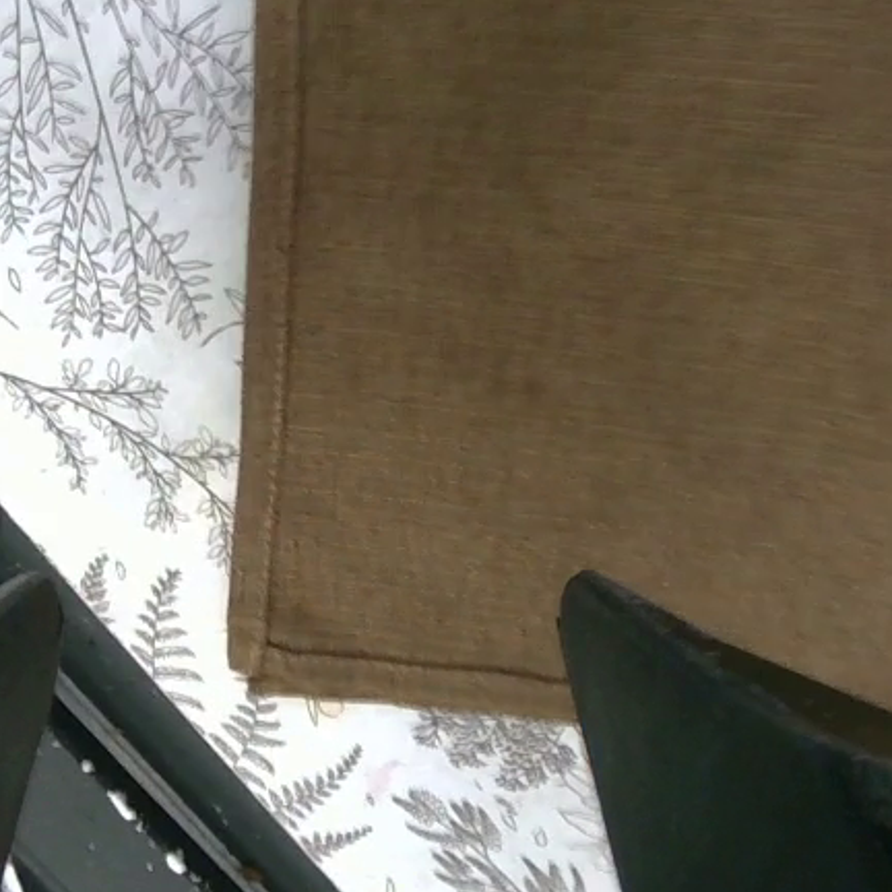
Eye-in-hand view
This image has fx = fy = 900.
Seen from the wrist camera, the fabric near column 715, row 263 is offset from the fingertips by 8.5 cm right.
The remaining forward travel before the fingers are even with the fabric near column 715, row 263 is 7.3 cm.
